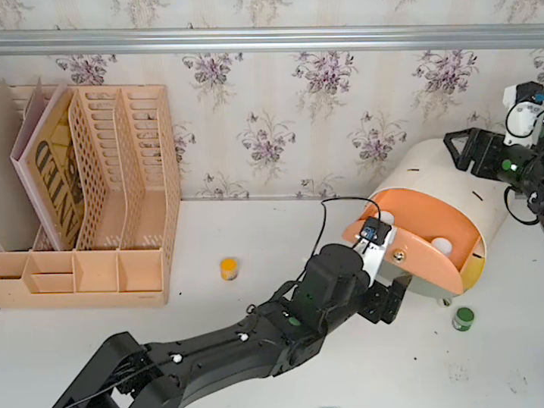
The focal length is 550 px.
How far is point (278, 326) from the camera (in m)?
0.662
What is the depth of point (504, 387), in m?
0.951
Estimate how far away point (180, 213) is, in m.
1.217
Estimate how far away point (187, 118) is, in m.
1.123
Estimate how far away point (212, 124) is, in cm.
113.5
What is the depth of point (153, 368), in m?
0.511
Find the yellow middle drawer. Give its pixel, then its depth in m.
(475, 267), 0.913 m
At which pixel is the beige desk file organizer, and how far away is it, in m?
(120, 256), 1.018 m
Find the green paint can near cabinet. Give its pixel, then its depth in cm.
(461, 321), 100.2 cm
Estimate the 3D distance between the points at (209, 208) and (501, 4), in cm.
68.8
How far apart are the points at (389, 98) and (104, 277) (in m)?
0.652
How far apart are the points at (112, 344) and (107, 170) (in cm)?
75.5
